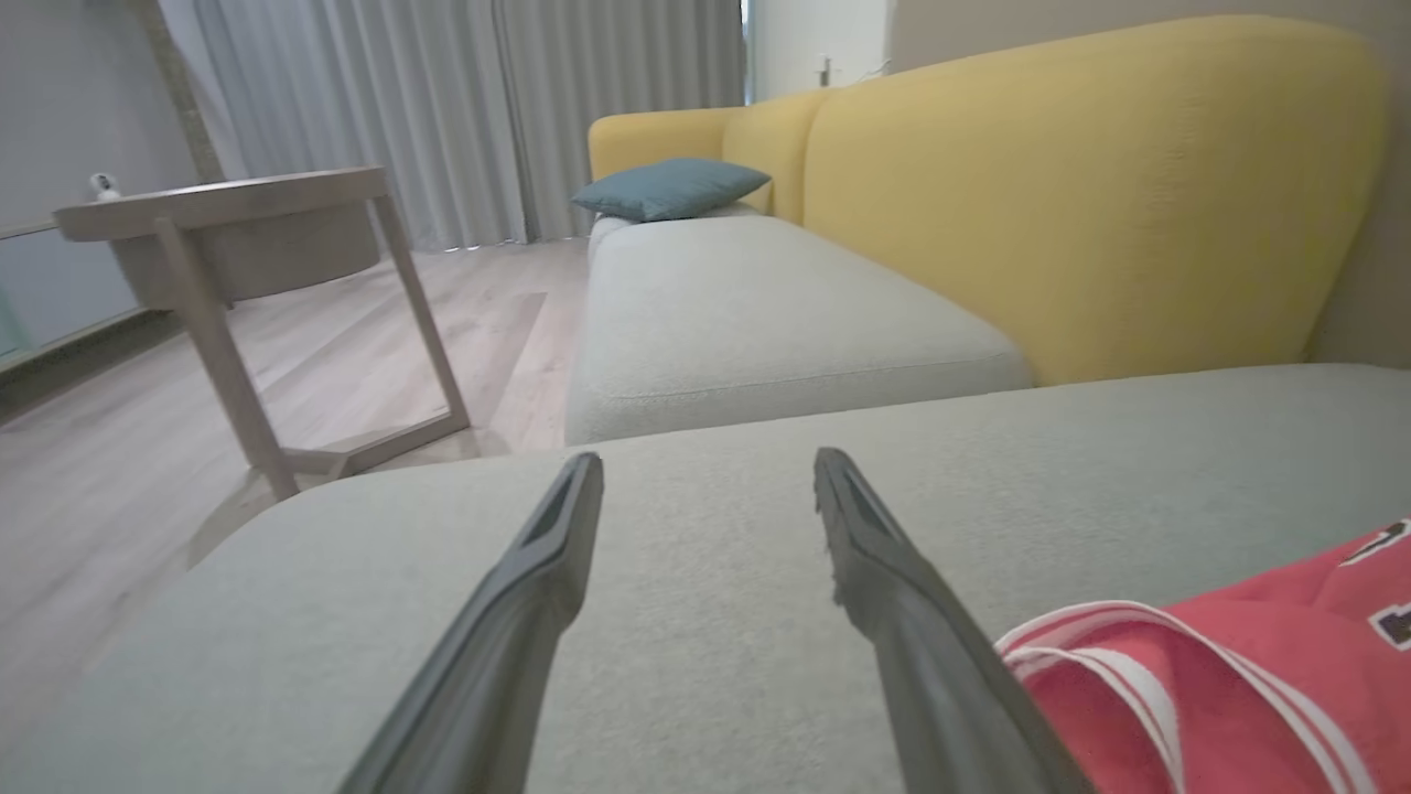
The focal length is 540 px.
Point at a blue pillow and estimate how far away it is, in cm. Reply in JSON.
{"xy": [666, 189], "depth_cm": 158.3}
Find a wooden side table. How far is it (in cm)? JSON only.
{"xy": [221, 208], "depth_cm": 68.7}
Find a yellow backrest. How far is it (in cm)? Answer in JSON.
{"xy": [1081, 189], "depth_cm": 58.8}
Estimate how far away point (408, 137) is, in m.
3.166
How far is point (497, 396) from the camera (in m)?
1.392
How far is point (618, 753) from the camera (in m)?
0.200
